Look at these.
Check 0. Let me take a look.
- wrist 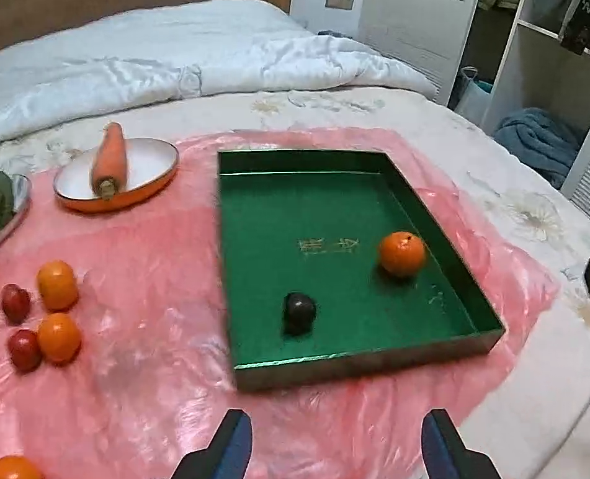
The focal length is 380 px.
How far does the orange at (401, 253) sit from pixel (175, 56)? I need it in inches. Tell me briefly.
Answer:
About 34in.
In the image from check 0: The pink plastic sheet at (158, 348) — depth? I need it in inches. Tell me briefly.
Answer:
Maybe 11in.
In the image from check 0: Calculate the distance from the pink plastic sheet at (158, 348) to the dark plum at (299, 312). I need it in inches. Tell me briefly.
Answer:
Estimated: 4in.
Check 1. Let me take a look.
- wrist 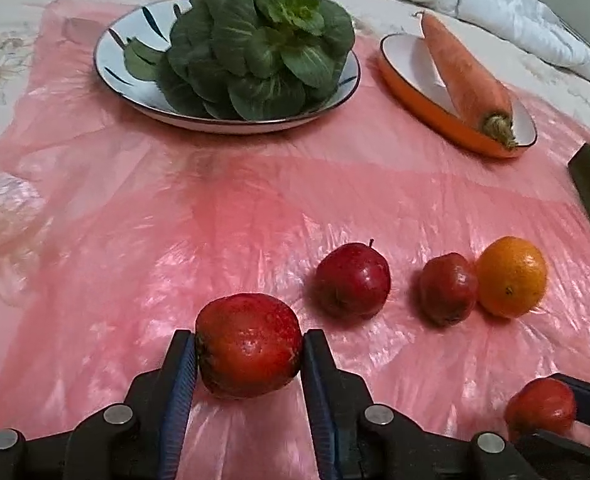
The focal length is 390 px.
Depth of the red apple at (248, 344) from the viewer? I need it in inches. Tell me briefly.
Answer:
Roughly 4in from the viewpoint.
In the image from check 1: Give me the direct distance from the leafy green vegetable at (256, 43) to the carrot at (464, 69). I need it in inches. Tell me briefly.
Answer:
Close to 8in.
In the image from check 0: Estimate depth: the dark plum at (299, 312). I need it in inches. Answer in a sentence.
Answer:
It's about 11in away.
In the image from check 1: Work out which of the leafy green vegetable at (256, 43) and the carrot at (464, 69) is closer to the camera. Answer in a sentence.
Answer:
It looks like the leafy green vegetable is nearer.
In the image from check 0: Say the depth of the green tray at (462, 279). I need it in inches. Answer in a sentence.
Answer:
I'd estimate 13in.
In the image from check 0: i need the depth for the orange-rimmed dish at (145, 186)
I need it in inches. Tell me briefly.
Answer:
17in.
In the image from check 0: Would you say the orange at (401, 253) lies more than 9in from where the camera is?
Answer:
yes
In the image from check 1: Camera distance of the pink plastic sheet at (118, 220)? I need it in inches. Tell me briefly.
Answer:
Roughly 6in from the viewpoint.
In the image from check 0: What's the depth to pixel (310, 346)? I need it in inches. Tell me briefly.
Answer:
Somewhere near 11in.
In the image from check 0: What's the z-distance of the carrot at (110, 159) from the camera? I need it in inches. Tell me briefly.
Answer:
Around 17in.
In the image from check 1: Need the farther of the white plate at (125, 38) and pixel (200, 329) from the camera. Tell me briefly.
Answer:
Farther: the white plate at (125, 38)
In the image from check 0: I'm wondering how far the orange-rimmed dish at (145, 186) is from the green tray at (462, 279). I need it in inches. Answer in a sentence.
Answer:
I get 14in.
